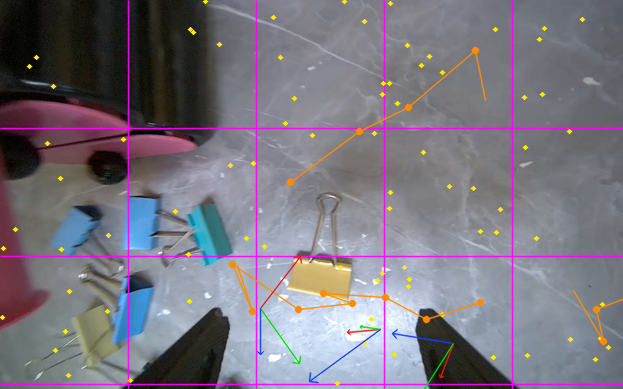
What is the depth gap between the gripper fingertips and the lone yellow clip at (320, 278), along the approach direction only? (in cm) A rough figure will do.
7 cm
